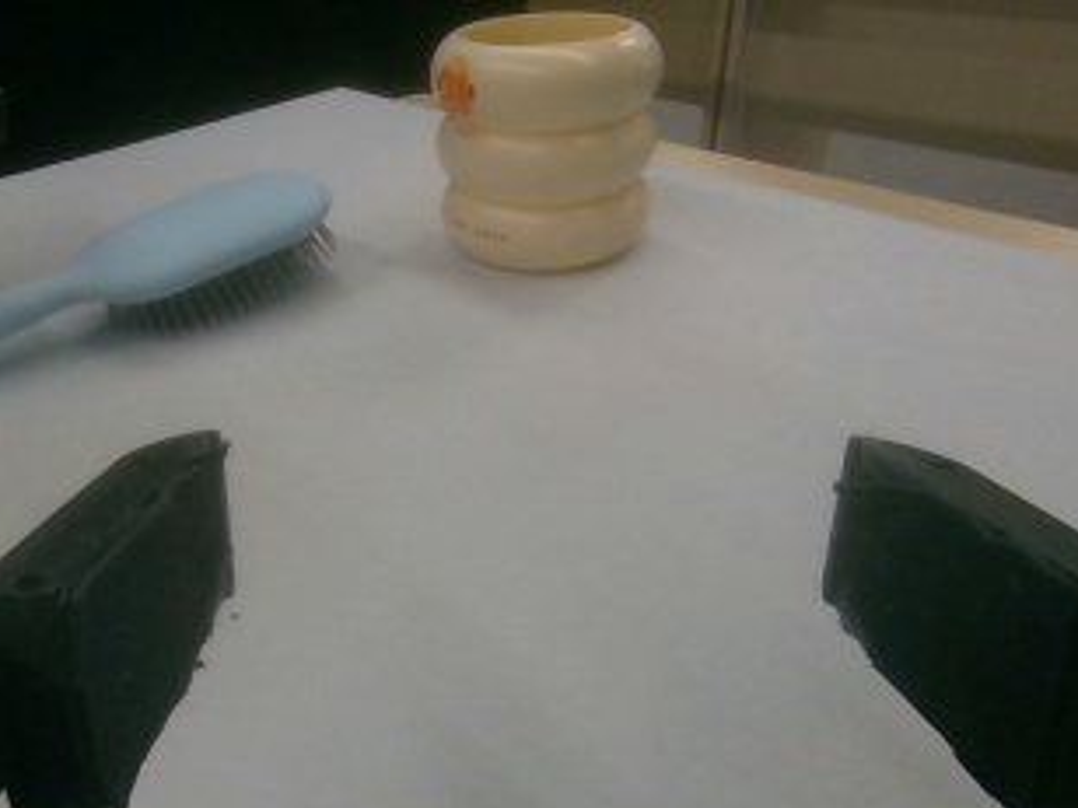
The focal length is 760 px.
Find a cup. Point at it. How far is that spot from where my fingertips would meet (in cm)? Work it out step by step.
Where the fingertips would meet: at (517, 463), depth ≈ 11.2 cm
Cup: at (547, 75), depth ≈ 30.6 cm
Forward = object depth - fingertip depth = 30.6 - 11.2 = 19.4 cm
Right of the fingertips ≈ 2.7 cm
Down from the fingertips ≈ -14.5 cm
Straight-line distance = sqrt(forward^2 + right^2 + down^2) = sqrt(19.4^2 + 2.7^2 + (-14.5)^2) = 24.4 cm
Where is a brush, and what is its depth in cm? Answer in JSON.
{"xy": [204, 257], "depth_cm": 31.9}
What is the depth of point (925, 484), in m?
0.081
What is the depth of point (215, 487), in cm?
8.8
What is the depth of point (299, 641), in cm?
20.1
